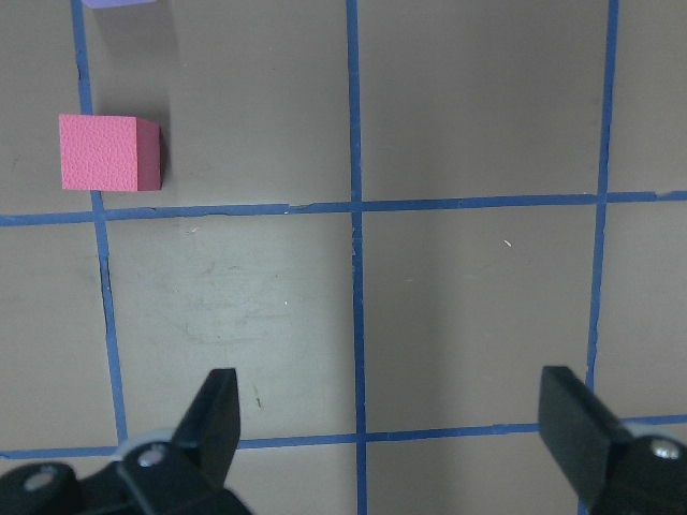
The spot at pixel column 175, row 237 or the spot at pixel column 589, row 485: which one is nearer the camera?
the spot at pixel column 589, row 485
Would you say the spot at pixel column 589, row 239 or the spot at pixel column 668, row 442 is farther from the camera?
the spot at pixel column 589, row 239
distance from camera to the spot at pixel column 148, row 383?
49.5 cm
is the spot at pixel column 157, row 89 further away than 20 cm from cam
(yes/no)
yes
